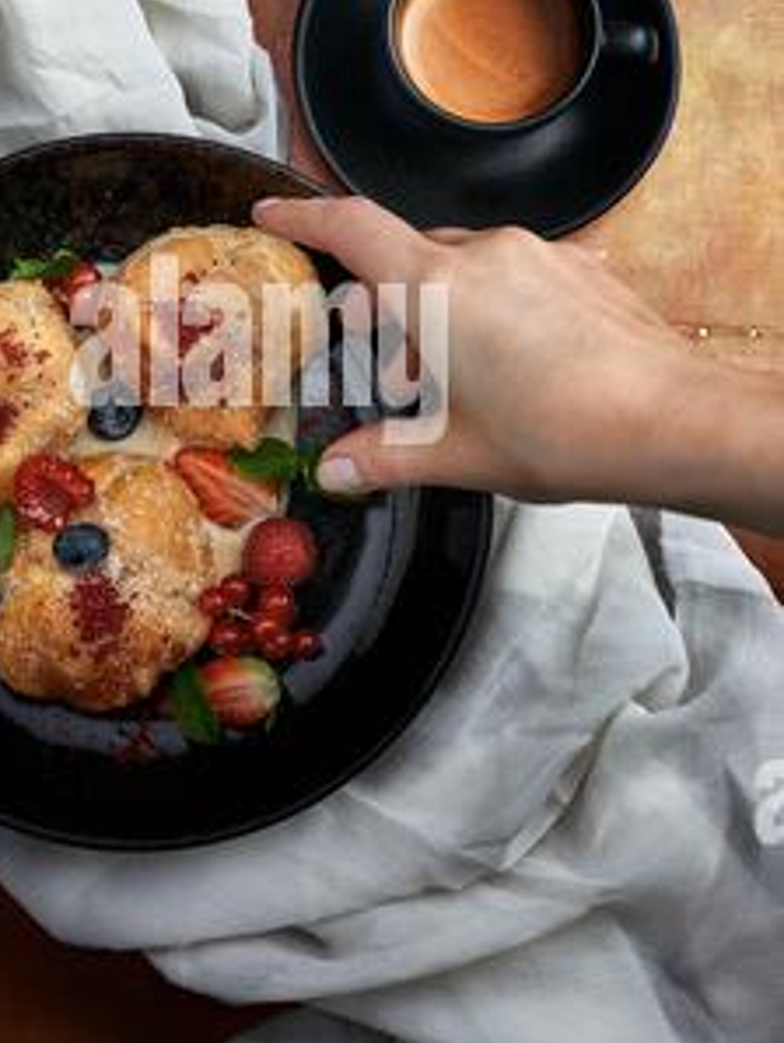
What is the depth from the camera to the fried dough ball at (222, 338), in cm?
94.4
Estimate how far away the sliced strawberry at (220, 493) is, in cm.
95.7
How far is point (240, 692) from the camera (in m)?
0.95
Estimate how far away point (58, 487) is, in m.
0.93
